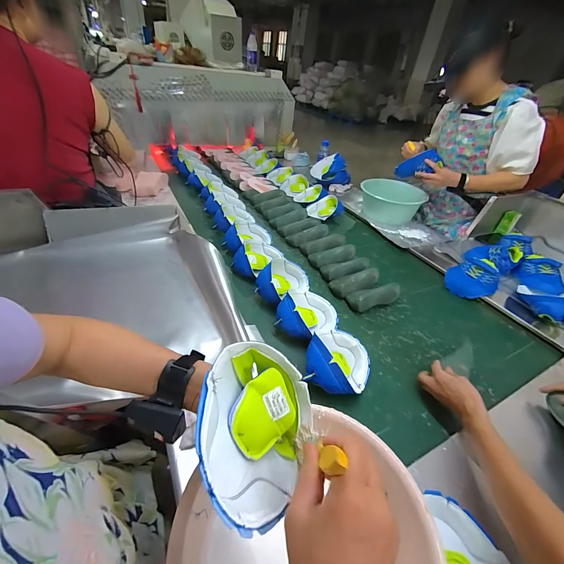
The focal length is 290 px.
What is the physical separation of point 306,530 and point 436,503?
401 mm

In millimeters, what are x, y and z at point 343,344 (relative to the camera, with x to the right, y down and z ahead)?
(156, 160, 731)

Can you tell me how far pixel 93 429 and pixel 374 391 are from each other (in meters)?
0.570

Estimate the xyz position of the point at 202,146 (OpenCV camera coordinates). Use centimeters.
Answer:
(-56.1, -96.1, 203.5)

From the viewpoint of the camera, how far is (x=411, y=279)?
108.5 cm

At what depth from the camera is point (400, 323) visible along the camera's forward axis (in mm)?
886

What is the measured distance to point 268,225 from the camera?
1.309 meters

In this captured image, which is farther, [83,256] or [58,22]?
[58,22]

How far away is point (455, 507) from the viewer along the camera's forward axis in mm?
461

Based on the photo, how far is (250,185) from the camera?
152.8 cm

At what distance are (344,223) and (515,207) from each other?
33.06 inches

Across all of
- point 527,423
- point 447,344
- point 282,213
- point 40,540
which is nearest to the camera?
point 40,540

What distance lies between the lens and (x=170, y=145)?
77.53 inches

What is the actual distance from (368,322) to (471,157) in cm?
93.7

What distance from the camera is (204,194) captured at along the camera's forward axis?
140.8 centimetres

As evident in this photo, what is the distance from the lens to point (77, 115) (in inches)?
34.64

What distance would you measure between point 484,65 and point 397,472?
1414 millimetres

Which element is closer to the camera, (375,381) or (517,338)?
(375,381)

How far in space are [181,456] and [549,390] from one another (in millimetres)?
802

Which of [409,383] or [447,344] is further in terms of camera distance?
[447,344]

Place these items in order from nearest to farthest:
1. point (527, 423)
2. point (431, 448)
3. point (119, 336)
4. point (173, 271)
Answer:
point (119, 336) → point (431, 448) → point (527, 423) → point (173, 271)

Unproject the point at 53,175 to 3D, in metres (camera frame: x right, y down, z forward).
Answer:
(-0.677, -0.317, 0.851)

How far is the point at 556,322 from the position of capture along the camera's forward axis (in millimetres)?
879
